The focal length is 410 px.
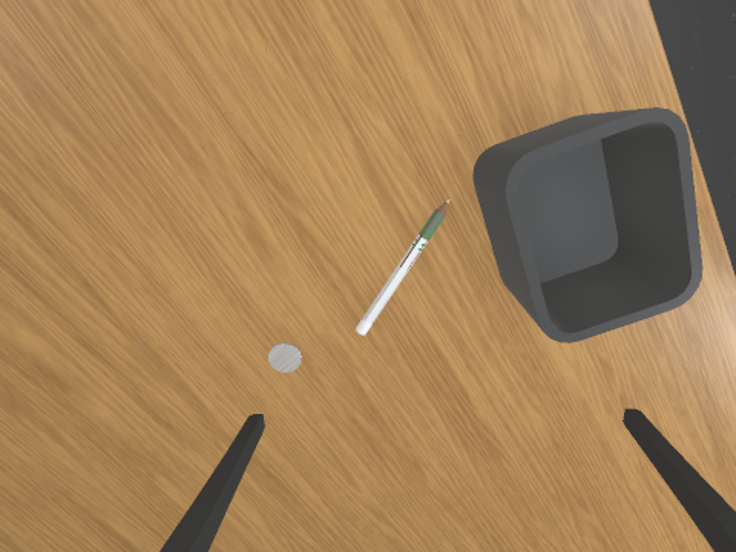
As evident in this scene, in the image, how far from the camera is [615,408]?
32.5 centimetres

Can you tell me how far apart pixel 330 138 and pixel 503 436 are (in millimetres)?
270

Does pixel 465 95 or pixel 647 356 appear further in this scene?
pixel 647 356

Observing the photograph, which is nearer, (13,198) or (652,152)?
(652,152)

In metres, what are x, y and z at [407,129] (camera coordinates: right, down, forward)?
(0.026, -0.093, 0.262)

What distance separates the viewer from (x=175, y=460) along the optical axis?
1.152ft

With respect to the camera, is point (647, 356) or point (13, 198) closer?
point (13, 198)

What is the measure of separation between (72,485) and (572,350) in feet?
1.359

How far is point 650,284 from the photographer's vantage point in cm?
23.3

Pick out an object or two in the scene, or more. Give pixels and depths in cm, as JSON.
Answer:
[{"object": "bin", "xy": [594, 220], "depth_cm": 27.3}, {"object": "coin", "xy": [284, 358], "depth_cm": 31.6}, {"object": "pencil", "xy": [402, 269], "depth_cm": 28.4}]

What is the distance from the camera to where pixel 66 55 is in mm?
258

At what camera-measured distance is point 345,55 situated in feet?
0.822

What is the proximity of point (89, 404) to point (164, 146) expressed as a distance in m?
0.205

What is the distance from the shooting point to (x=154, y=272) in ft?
0.982

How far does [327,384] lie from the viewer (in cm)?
32.4

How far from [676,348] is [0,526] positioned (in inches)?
22.48

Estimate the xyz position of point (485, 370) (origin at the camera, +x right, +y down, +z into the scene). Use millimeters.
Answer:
(94, 74, 317)

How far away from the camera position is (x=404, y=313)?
11.95 inches
